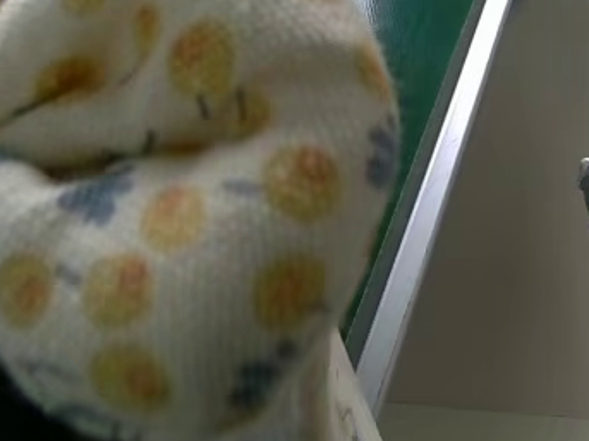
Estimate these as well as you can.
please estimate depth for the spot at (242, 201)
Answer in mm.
It's about 51 millimetres away.
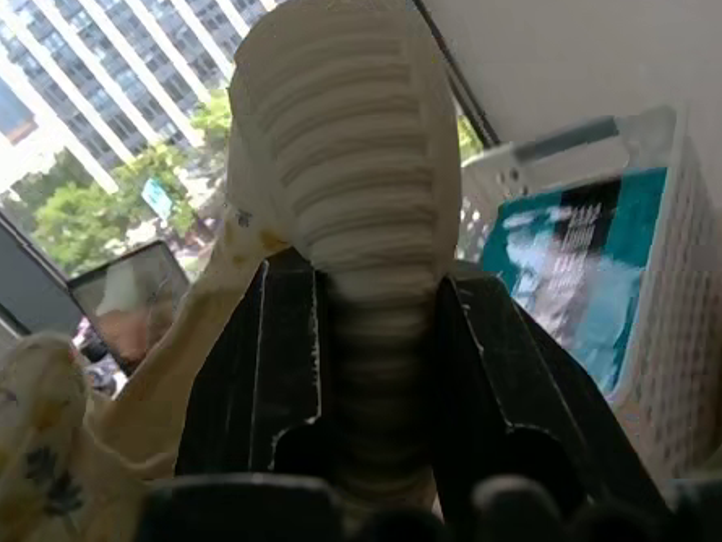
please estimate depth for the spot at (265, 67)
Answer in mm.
It's about 88 millimetres away.
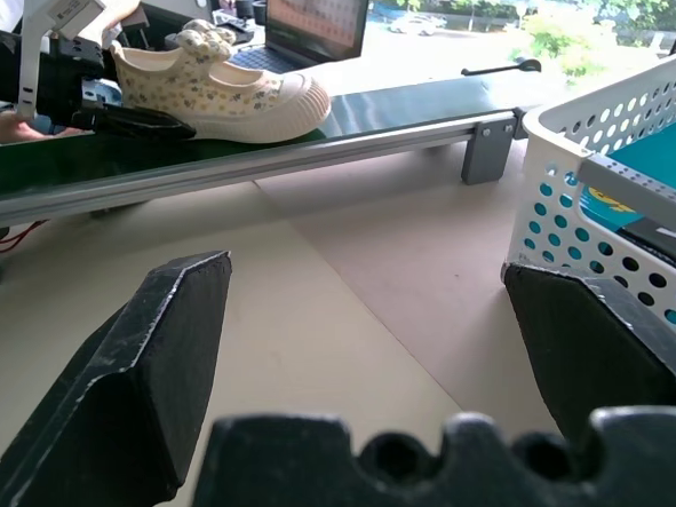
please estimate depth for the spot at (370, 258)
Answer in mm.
It's about 368 millimetres away.
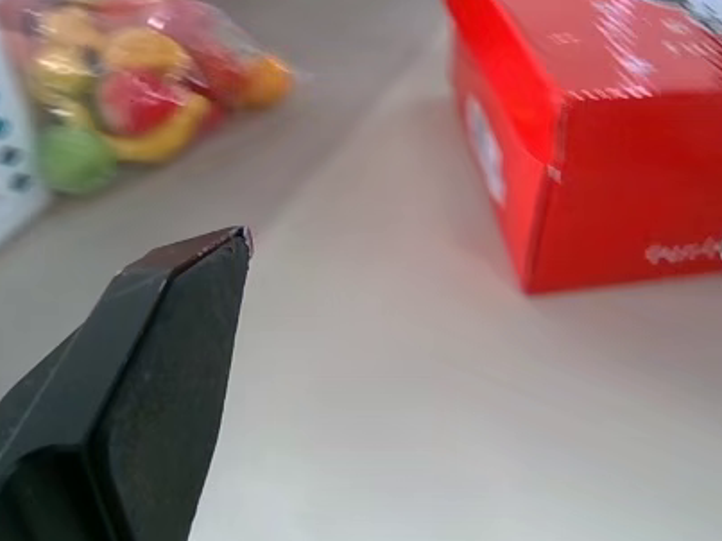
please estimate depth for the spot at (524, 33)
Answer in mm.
It's about 237 millimetres away.
